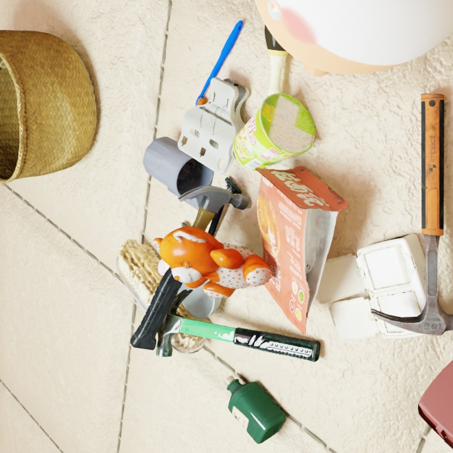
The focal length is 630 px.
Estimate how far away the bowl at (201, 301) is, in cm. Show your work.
Edge pixels: (189, 293), (213, 312)
Actual span parallel to the image plane ≈ 5.9 cm
Apparent span = √((213 − 189)² + (312 − 293)²) = 31 px
Distance = focal length × actual span ÷ apparent span = 630 × 5.9 ÷ 31 = 119.9 cm
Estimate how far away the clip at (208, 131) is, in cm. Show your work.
Edge pixels: (229, 79), (202, 164)
Actual span parallel to the image plane ≈ 15.0 cm
Apparent span = √((229 − 202)² + (164 − 79)²) = 89 px
Distance = focal length × actual span ÷ apparent span = 630 × 15.0 ÷ 89 = 106.2 cm
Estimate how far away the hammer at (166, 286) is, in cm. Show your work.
Edge pixels: (234, 182), (130, 342)
Actual span parallel to the image plane ≈ 33.3 cm
Apparent span = √((234 − 130)² + (342 − 182)²) = 191 px
Distance = focal length × actual span ÷ apparent span = 630 × 33.3 ÷ 191 = 109.8 cm
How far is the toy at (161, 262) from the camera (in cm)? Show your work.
Edge pixels: (184, 221), (161, 275)
Actual span parallel to the image plane ≈ 11.5 cm
Apparent span = √((184 − 161)² + (275 − 221)²) = 59 px
Distance = focal length × actual span ÷ apparent span = 630 × 11.5 ÷ 59 = 122.8 cm
